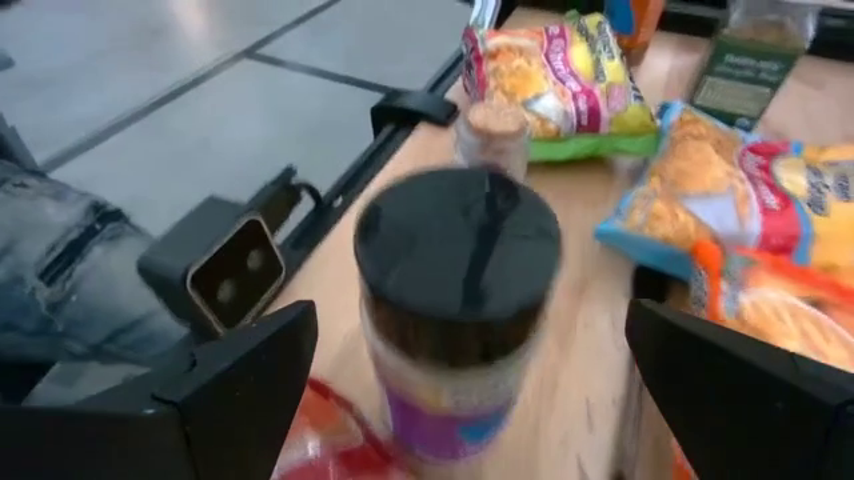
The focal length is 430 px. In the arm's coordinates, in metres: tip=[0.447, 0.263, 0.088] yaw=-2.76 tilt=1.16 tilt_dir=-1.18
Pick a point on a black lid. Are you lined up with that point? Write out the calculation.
Black lid: pixel (454, 307)
Spot straight below the gripper: (470, 315)
Error right in the image ≈ -0.005 m
Error up in the image ≈ -0.016 m
Image right, in the arm's axes = (cos(yaw), sin(yaw)) = (cos(-2.76), sin(-2.76)) = (-0.928, -0.372)
Image up, in the arm's axes = (-sin(yaw), cos(yaw)) = (0.372, -0.928)
Move = error right × image right + error up × image up = -0.005 × (-0.928, -0.372) + (-0.016) × (0.372, -0.928) = (-0.001, 0.017) m
Goal = tip + move = (0.447, 0.263) + (-0.001, 0.017) = (0.446, 0.280) m
Distance to move = √((-0.001)² + 0.017²) = 0.017 m
Lined up (within 0.02 m)? 0.017 < 0.02, so yes
